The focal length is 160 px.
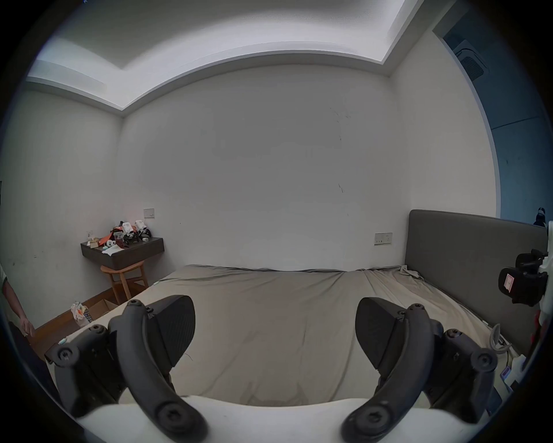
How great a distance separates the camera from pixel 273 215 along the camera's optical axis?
4.048 ft

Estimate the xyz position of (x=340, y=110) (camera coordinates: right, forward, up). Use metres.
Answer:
(0.518, 1.070, 0.908)

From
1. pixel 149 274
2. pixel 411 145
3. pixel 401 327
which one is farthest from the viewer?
pixel 149 274

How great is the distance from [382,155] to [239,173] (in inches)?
46.11

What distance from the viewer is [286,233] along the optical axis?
1242mm

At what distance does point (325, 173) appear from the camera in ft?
3.793

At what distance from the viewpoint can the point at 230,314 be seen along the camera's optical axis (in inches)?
28.16

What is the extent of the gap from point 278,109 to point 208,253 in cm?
134.9

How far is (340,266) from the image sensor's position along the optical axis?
1234 mm

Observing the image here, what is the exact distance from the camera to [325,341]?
20.68 inches

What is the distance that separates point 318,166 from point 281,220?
0.496 m

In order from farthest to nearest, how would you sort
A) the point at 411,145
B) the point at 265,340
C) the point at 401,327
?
the point at 411,145, the point at 265,340, the point at 401,327

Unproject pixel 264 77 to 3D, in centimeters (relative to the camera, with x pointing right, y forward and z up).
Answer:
(-10.8, 108.5, 128.5)

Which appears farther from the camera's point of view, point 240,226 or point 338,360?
point 240,226

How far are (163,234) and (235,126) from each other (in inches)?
47.39

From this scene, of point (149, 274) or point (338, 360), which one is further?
point (149, 274)

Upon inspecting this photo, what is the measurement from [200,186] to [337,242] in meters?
1.199

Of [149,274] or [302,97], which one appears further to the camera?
[149,274]

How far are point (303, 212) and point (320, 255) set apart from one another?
36.7cm

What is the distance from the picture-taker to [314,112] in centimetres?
109.7

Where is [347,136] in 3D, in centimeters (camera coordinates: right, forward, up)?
(55.5, 109.7, 67.3)

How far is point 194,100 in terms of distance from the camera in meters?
1.168

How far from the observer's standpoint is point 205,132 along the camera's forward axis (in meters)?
1.199
